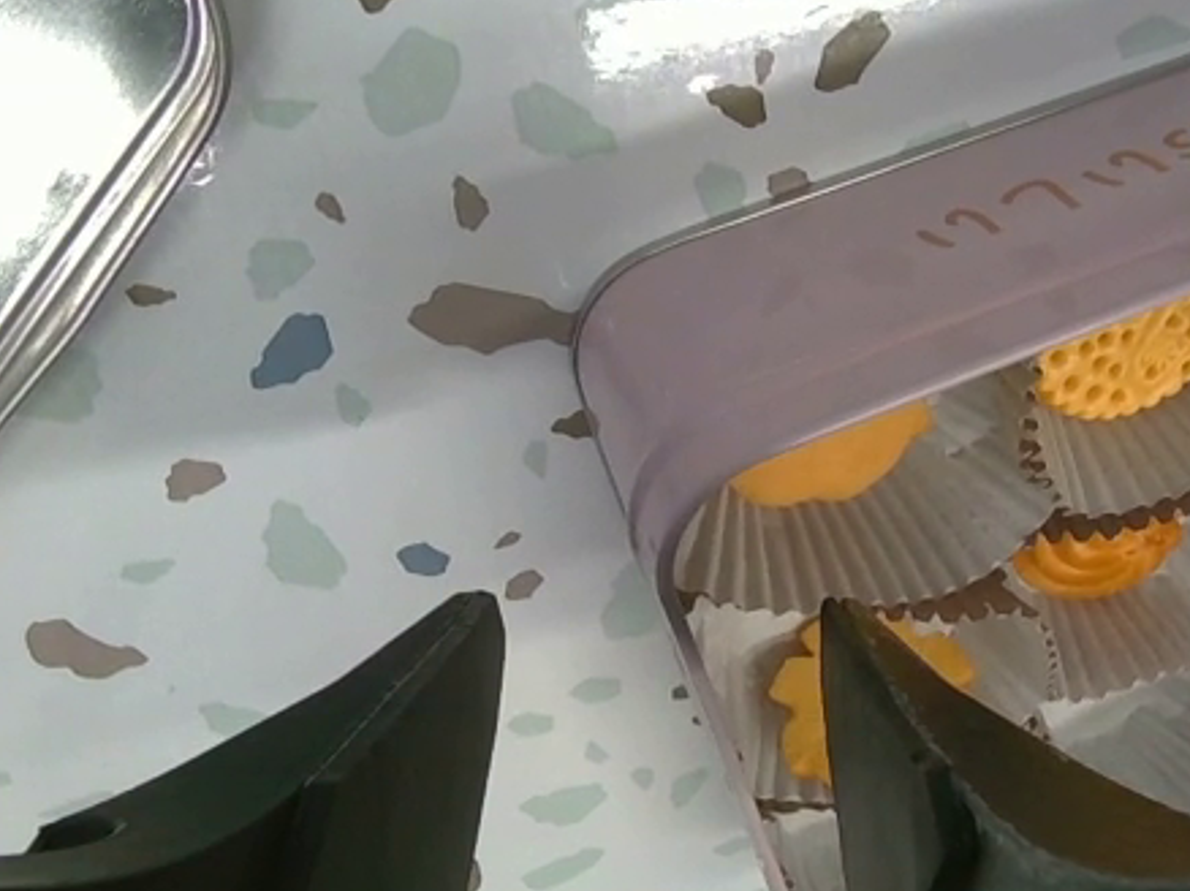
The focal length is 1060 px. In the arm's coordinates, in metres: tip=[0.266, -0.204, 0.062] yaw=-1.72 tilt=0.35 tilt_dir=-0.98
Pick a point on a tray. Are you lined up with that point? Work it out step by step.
Tray: pixel (25, 25)
Going straight down, the gripper lands at: (657, 615)
Error right in the picture ≈ -0.067 m
Error up in the picture ≈ 0.072 m
Picture right, in the arm's axes = (cos(yaw), sin(yaw)) = (cos(-1.72), sin(-1.72)) = (-0.149, -0.989)
Picture up, in the arm's axes = (-sin(yaw), cos(yaw)) = (0.989, -0.149)
Move = error right * picture right + error up * picture up = -0.067 * (-0.149, -0.989) + 0.072 * (0.989, -0.149) = (0.081, 0.056) m
Target = tip + move = (0.266, -0.204) + (0.081, 0.056) = (0.347, -0.148) m
Distance to move = sqrt(0.081^2 + 0.056^2) = 0.098 m
Lined up (within 0.02 m)? 0.098 >= 0.02, so no
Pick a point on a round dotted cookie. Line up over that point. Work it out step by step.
Round dotted cookie: pixel (1128, 365)
Going straight down, the gripper lands at: (657, 615)
Error right in the picture ≈ 0.096 m
Error up in the picture ≈ 0.007 m
Picture right, in the arm's axes = (cos(yaw), sin(yaw)) = (cos(-1.72), sin(-1.72)) = (-0.149, -0.989)
Picture up, in the arm's axes = (-sin(yaw), cos(yaw)) = (0.989, -0.149)
Move = error right * picture right + error up * picture up = 0.096 * (-0.149, -0.989) + 0.007 * (0.989, -0.149) = (-0.007, -0.096) m
Target = tip + move = (0.266, -0.204) + (-0.007, -0.096) = (0.259, -0.300) m
Distance to move = sqrt((-0.007)^2 + (-0.096)^2) = 0.096 m
Lined up before moving (within 0.02 m)? 0.096 >= 0.02, so no
